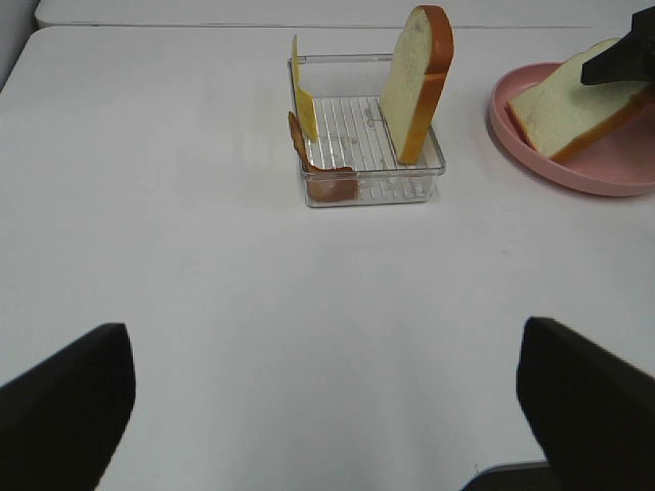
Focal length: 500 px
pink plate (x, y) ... (615, 173)
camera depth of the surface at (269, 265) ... 44 centimetres.
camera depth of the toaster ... Not in view.
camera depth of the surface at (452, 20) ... 73 centimetres.
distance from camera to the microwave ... Not in this picture.
